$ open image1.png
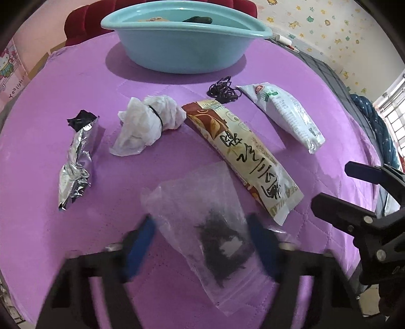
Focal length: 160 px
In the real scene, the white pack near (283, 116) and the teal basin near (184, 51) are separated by 14.3 cm, point to point.
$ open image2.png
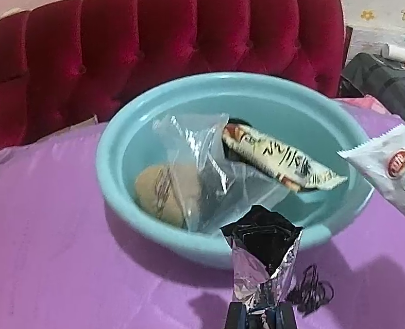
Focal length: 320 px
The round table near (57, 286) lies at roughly 28.1 cm from the camera.
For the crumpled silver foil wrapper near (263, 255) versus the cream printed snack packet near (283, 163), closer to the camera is the crumpled silver foil wrapper.
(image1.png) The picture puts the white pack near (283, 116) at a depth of 16.3 cm.
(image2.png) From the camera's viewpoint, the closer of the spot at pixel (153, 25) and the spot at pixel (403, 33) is the spot at pixel (153, 25).
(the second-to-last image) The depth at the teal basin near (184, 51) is 13.6 cm.
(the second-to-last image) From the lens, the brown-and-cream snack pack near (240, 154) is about 14.4 cm away.
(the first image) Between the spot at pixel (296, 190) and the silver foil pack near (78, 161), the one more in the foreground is the silver foil pack near (78, 161).
